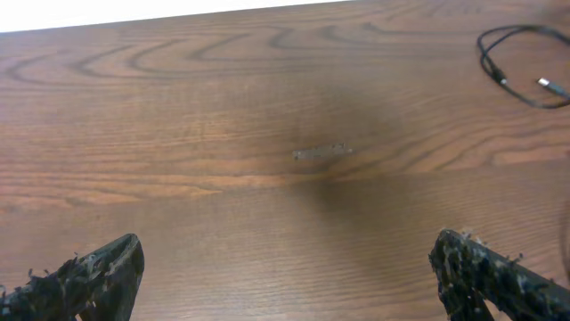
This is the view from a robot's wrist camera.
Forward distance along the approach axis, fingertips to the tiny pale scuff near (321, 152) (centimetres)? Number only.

29.5

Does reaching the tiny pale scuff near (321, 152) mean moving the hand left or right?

right

